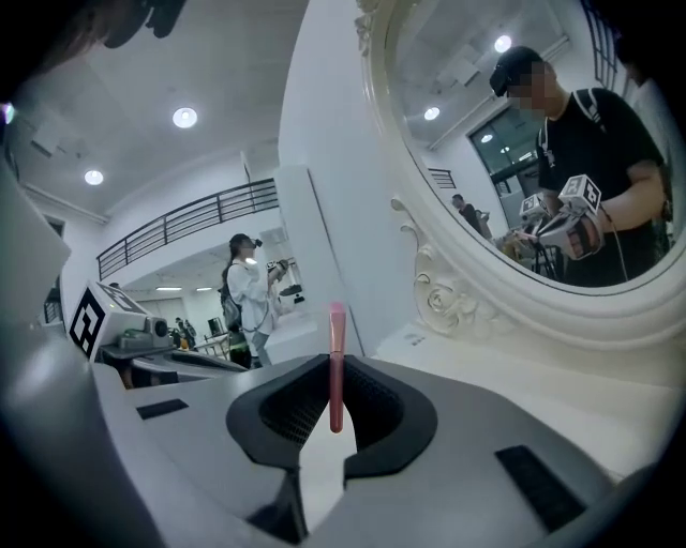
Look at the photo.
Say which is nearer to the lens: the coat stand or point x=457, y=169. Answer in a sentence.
There isn't a coat stand in this view.
At which pixel can you see a makeup stick, and how far away, in cm?
x=336, y=365, 10.2 cm
